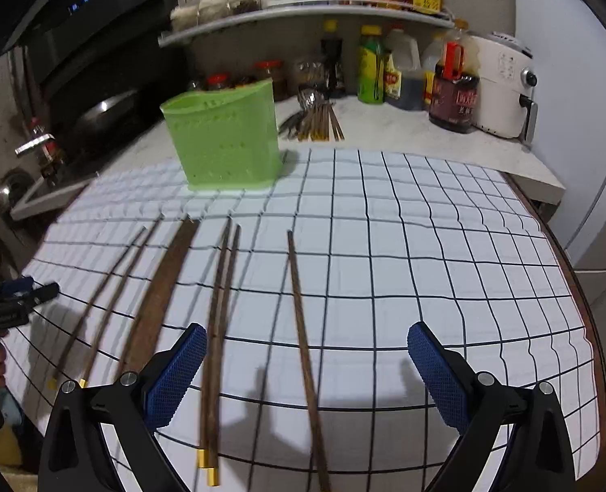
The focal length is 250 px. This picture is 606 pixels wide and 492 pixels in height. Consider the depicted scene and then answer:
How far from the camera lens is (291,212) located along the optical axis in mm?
289

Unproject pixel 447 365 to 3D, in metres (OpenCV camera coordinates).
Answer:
(0.051, 0.042, 0.070)

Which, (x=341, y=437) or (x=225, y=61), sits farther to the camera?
(x=225, y=61)

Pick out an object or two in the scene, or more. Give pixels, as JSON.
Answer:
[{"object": "white appliance", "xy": [503, 89]}]

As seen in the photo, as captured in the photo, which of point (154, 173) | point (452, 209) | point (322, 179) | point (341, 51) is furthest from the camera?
point (341, 51)

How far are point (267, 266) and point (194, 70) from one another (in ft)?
2.639

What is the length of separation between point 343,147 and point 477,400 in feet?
1.366

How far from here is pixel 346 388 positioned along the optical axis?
0.156 meters

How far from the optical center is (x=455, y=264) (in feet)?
0.730

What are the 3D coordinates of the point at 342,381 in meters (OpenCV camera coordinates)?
(0.029, 0.097, 0.160)

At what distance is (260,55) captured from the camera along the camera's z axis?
60.3cm

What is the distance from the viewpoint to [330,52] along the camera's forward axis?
0.552m

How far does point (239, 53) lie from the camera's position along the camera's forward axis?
0.596 meters

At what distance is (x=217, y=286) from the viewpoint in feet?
0.739

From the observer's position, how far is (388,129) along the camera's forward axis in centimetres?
46.9

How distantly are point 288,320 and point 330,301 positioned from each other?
39 millimetres

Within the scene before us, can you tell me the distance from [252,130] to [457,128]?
0.494 m

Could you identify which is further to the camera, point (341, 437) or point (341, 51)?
point (341, 51)
